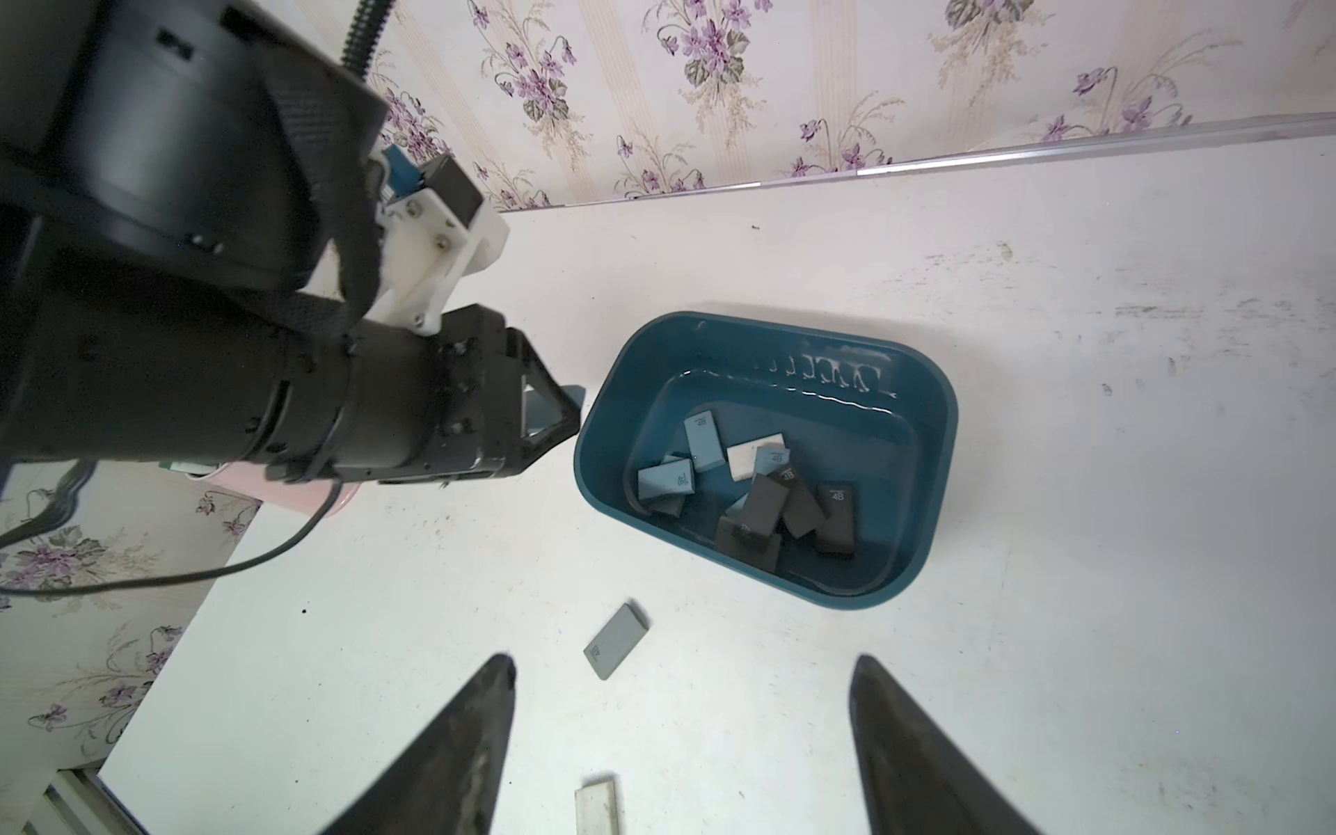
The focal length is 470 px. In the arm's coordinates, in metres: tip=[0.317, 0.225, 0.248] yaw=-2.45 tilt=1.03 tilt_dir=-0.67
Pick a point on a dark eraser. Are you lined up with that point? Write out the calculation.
Dark eraser: at (804, 517)
Spot straight below the gripper: (806, 703)
Gap right in the picture ≈ 0.015 m
Gap up in the picture ≈ 0.102 m
Picture right, in the arm's axes = (cos(yaw), sin(yaw)) = (cos(-2.45), sin(-2.45)) = (-0.770, -0.638)
Picture up, in the arm's axes = (-sin(yaw), cos(yaw)) = (0.638, -0.770)
Move = gap right × picture right + gap up × picture up = 0.015 × (-0.770, -0.638) + 0.102 × (0.638, -0.770) = (0.054, -0.088) m
New position = tip + move = (0.317, 0.225) + (0.054, -0.088) = (0.371, 0.137) m
Distance to move = √(0.054² + (-0.088)²) = 0.103 m
Lined up (within 0.02 m)? 0.103 ≥ 0.02, so no
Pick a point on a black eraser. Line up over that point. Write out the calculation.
Black eraser: at (767, 494)
Spot straight below the gripper: (806, 703)
Gap right in the picture ≈ -0.006 m
Gap up in the picture ≈ 0.114 m
Picture right, in the arm's axes = (cos(yaw), sin(yaw)) = (cos(-2.45), sin(-2.45)) = (-0.770, -0.638)
Picture up, in the arm's axes = (-sin(yaw), cos(yaw)) = (0.638, -0.770)
Move = gap right × picture right + gap up × picture up = -0.006 × (-0.770, -0.638) + 0.114 × (0.638, -0.770) = (0.077, -0.084) m
New position = tip + move = (0.317, 0.225) + (0.077, -0.084) = (0.394, 0.141) m
Distance to move = √(0.077² + (-0.084)²) = 0.114 m
Lined up to begin with (within 0.02 m)? 0.114 ≥ 0.02, so no
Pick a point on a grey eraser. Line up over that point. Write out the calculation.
Grey eraser: at (619, 636)
Spot straight below the gripper: (806, 703)
Gap right in the picture ≈ -0.127 m
Gap up in the picture ≈ 0.039 m
Picture right, in the arm's axes = (cos(yaw), sin(yaw)) = (cos(-2.45), sin(-2.45)) = (-0.770, -0.638)
Picture up, in the arm's axes = (-sin(yaw), cos(yaw)) = (0.638, -0.770)
Move = gap right × picture right + gap up × picture up = -0.127 × (-0.770, -0.638) + 0.039 × (0.638, -0.770) = (0.123, 0.051) m
New position = tip + move = (0.317, 0.225) + (0.123, 0.051) = (0.440, 0.276) m
Distance to move = √(0.123² + 0.051²) = 0.133 m
Lined up to begin with (within 0.02 m)? 0.133 ≥ 0.02, so no
